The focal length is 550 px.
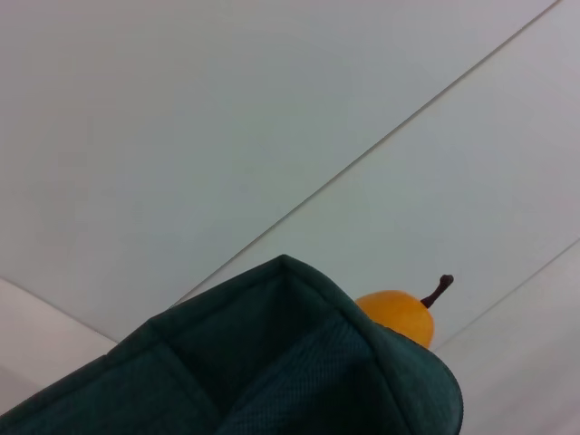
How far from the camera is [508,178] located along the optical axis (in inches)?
23.01

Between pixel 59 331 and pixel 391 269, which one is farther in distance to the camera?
pixel 391 269

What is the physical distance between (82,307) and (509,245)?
483mm

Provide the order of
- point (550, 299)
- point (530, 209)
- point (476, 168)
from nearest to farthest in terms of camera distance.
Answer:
1. point (476, 168)
2. point (530, 209)
3. point (550, 299)

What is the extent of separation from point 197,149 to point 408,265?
29.7cm

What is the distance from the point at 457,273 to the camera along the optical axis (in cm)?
65.0

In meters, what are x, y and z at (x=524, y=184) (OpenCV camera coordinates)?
(0.259, -0.039, 0.602)

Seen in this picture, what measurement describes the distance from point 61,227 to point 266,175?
158 mm

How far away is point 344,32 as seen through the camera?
1.308 ft

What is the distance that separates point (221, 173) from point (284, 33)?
0.113 metres

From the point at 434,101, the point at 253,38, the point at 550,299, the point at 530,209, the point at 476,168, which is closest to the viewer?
the point at 253,38

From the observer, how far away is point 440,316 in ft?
2.276

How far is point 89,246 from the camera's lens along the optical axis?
0.413 m

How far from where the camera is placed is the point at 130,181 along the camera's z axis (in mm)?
395

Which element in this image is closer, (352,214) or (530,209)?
(352,214)

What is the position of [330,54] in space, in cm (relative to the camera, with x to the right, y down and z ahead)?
(3.3, -12.1, 40.4)

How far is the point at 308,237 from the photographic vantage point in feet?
1.665

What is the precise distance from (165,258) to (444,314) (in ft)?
1.298

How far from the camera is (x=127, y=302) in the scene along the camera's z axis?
461mm

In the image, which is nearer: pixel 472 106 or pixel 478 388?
pixel 472 106

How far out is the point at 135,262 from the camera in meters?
0.439

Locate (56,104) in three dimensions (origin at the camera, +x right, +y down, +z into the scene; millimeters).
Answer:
(-141, -71, 344)

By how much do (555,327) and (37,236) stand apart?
0.775 metres
